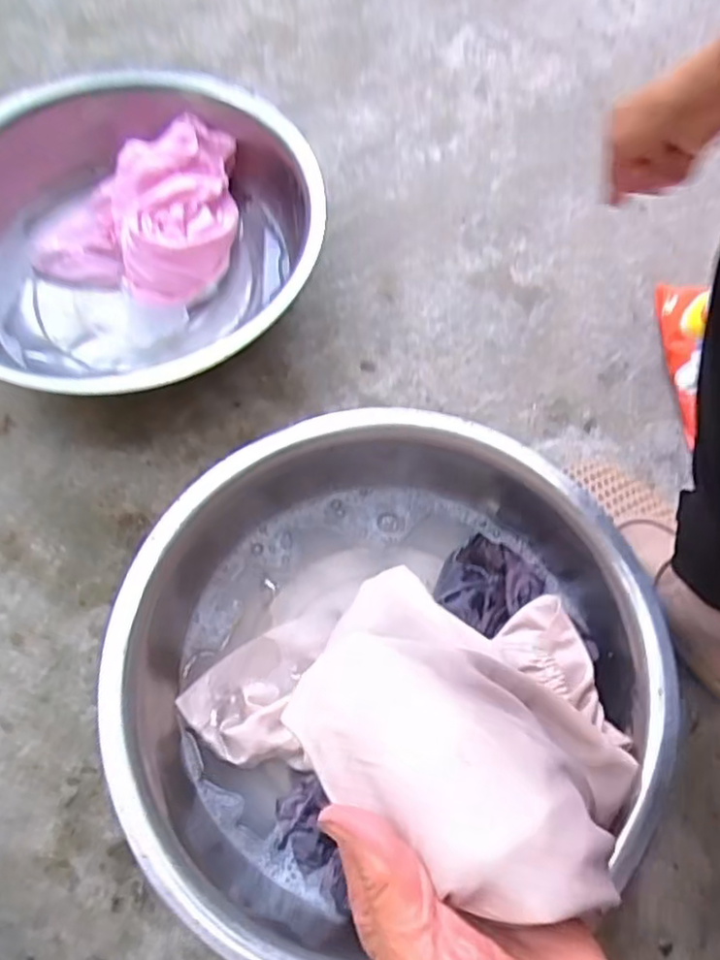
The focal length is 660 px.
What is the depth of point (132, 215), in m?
0.643
